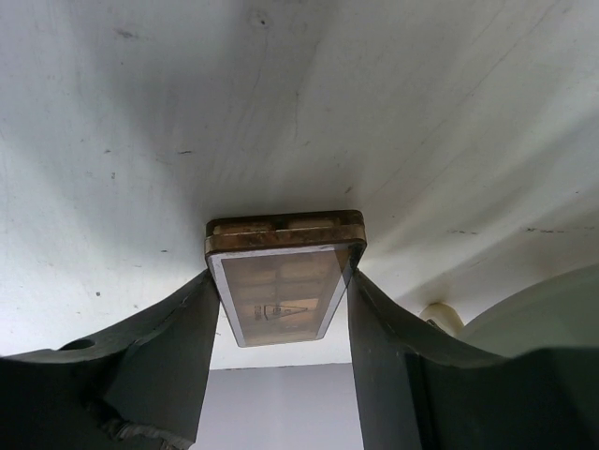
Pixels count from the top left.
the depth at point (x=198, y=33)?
Approx. 6.1 centimeters
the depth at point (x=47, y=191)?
Approx. 9.4 centimeters
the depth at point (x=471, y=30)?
Approx. 6.6 centimeters
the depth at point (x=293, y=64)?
Approx. 6.9 centimeters
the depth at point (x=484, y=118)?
Approx. 8.6 centimeters
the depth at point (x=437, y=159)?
Approx. 9.9 centimeters
